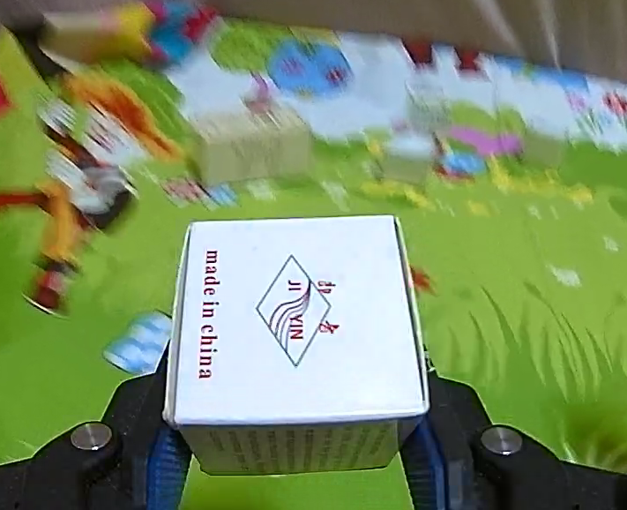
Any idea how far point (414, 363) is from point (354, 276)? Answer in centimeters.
1.9 centimeters
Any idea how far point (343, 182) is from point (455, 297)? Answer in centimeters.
16.9 centimeters
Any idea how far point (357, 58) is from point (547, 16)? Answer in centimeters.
24.3 centimeters
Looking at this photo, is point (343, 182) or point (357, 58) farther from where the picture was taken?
point (357, 58)
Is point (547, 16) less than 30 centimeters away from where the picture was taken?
no
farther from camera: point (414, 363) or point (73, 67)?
point (73, 67)
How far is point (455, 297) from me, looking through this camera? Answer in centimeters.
36.1 centimeters
